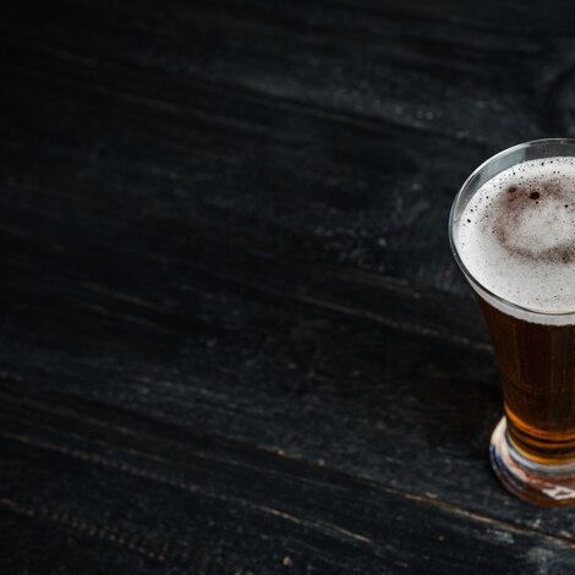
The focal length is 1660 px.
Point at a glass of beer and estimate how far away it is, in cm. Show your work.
Pixel: (559, 301)
Opposite edges: (552, 503), (563, 140)
Size in the image = √((563 − 552)² + (503 − 140)²) = 363 px
True size ≈ 14.7 cm
Depth = focal length × true size / size in the image = 1660 × 14.7 / 363 = 67.2 cm
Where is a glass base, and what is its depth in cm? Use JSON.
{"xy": [553, 476], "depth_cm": 75.3}
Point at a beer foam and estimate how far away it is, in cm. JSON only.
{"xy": [560, 235], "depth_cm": 66.3}
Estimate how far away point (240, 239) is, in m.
0.858
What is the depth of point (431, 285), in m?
0.828
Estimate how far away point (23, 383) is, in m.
0.813
